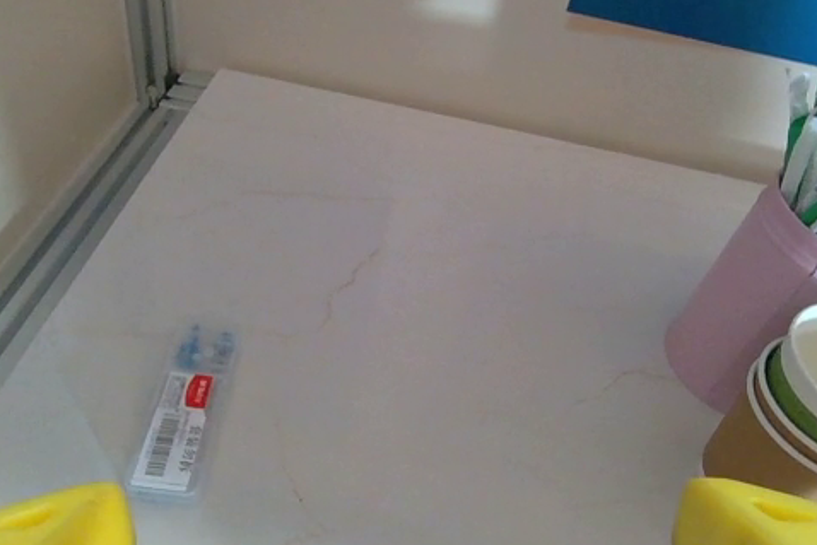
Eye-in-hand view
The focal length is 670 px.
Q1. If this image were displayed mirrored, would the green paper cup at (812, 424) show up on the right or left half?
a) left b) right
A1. a)

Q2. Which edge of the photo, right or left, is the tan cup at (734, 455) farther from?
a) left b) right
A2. a)

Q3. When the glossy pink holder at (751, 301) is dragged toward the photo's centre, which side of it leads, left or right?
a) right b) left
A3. b)

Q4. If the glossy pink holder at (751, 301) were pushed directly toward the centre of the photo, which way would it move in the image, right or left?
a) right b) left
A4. b)

